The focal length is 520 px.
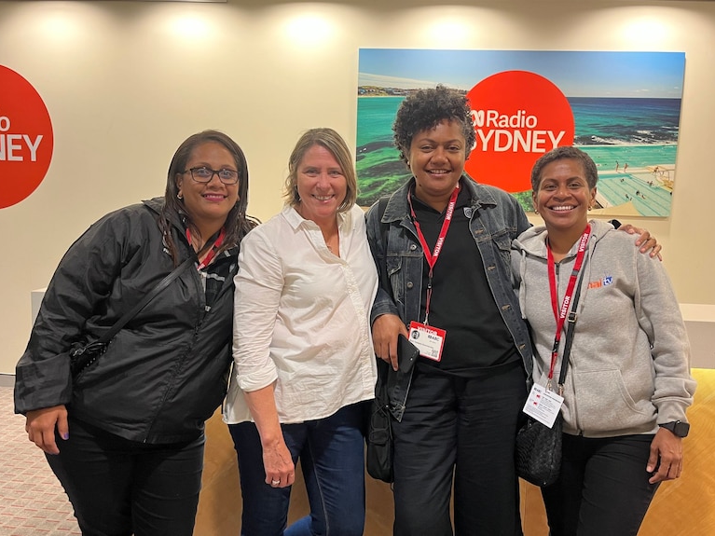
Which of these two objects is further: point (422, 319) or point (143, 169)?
point (143, 169)

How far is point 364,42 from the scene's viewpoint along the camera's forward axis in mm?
4043

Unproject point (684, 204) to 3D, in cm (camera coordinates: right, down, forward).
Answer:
(252, -49, 400)

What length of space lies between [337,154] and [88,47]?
3.68 m

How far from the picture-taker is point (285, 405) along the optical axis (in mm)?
1619

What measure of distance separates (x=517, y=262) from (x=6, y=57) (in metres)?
4.67

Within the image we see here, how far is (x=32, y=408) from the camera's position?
4.85 ft

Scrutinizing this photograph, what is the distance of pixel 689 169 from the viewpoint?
13.0ft

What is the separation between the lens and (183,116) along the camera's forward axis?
4.26 meters

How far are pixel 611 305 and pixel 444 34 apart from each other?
309 cm

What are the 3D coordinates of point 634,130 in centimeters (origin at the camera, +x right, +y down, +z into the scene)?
(209, -104, 394)

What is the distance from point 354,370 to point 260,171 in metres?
2.91

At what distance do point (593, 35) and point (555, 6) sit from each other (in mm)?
362

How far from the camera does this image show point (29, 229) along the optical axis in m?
4.49

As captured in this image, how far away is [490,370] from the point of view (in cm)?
166

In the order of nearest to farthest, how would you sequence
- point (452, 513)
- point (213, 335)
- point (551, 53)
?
point (213, 335) < point (452, 513) < point (551, 53)

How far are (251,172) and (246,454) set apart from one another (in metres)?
2.97

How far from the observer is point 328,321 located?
1.63m

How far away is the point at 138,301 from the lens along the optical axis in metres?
1.54

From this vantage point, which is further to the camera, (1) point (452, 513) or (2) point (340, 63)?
(2) point (340, 63)

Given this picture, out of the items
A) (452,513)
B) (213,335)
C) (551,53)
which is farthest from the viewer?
(551,53)

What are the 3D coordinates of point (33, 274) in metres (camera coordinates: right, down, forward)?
(-2.81, 0.06, 4.53)

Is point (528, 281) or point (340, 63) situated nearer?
point (528, 281)
